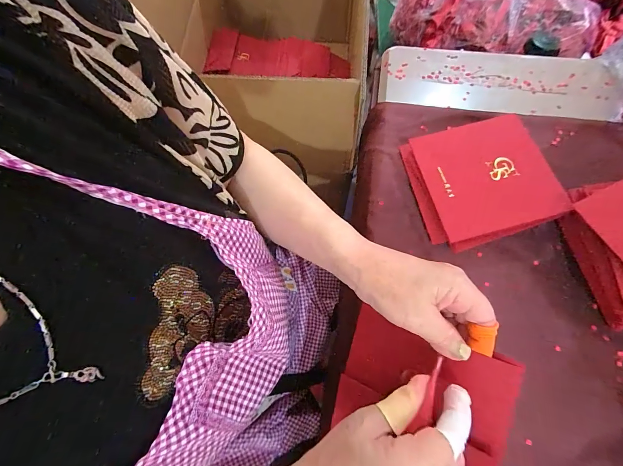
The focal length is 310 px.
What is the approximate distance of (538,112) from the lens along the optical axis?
16.80 inches

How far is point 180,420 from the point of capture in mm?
209

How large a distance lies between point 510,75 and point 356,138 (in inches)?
9.66

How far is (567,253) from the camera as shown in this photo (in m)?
0.36

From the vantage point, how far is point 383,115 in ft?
1.45

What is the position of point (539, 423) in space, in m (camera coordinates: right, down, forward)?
(0.225, 0.189, 0.300)

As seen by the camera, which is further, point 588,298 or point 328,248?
point 588,298

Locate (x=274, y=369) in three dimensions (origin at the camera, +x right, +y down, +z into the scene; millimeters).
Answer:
(-34, 125, 280)

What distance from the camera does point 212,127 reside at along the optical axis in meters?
0.26

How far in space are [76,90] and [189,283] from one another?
0.13m

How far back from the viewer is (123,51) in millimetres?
178

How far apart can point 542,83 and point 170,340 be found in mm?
576

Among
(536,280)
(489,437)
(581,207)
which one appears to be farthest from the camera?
(536,280)

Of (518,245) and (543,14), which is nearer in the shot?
(518,245)

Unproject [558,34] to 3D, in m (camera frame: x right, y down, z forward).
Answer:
(0.508, -0.408, 0.626)

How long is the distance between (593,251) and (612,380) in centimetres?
13.2

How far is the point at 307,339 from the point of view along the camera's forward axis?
0.51m

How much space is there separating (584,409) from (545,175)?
0.814 ft

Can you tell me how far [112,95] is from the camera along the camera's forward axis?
164 millimetres

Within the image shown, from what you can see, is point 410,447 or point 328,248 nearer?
point 410,447

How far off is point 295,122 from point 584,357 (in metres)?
0.45

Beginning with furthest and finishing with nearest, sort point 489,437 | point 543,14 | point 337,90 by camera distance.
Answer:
point 543,14 > point 337,90 > point 489,437

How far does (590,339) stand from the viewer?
1.064ft
